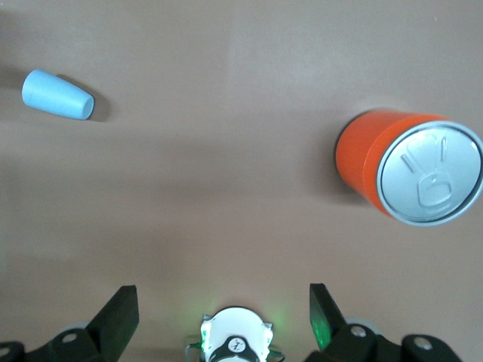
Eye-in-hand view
the cup_width: 7 cm
less depth (the cup vs the can): the can
direct distance the cup near (56, 95)–the can near (411, 167): 64 cm
